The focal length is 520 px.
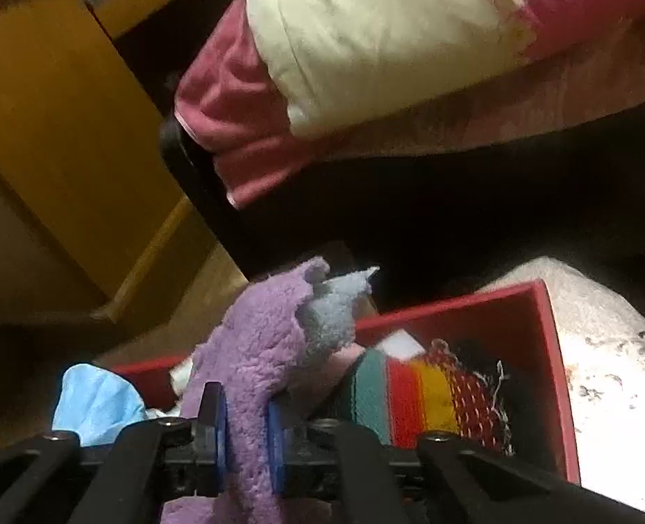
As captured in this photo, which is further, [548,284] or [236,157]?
[236,157]

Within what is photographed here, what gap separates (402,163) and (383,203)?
0.041 metres

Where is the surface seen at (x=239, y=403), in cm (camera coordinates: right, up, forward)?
(-1.9, -3.4, 11.9)

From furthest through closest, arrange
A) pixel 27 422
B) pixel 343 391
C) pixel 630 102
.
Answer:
pixel 27 422 → pixel 630 102 → pixel 343 391

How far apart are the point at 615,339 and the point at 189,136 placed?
35.3 centimetres

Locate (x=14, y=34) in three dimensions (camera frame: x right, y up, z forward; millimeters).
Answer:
(-452, 355, 628)

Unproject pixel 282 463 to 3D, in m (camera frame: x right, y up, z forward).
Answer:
(-0.006, -0.036, 0.089)

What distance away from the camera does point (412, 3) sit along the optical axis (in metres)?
0.294

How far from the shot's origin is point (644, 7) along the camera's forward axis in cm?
24.6

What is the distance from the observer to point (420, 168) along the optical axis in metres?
0.382

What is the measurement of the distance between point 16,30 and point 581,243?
78.5cm

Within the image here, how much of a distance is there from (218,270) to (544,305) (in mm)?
817

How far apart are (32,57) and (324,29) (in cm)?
57.3

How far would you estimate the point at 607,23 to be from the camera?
260 millimetres

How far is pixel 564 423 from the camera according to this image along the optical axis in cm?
16.7

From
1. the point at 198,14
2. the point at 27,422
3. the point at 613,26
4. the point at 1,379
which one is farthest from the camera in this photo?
the point at 198,14

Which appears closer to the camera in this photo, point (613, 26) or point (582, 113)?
point (613, 26)

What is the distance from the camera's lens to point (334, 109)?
0.347m

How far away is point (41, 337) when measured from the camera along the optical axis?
92.4 centimetres

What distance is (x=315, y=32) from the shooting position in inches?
13.08

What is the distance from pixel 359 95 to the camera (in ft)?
1.096

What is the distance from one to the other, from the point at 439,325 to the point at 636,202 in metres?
0.240
